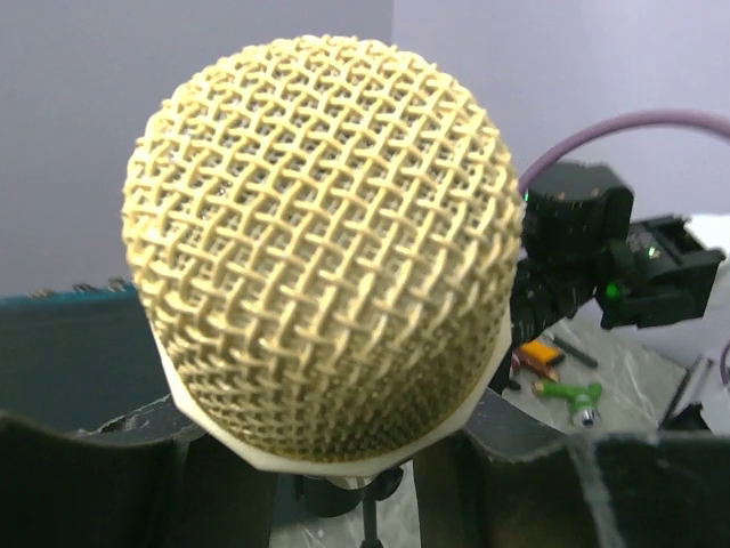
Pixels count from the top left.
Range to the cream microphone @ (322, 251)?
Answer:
0.059 metres
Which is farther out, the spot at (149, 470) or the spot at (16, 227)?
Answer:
The spot at (16, 227)
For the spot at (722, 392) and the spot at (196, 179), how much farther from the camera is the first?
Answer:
0.462 metres
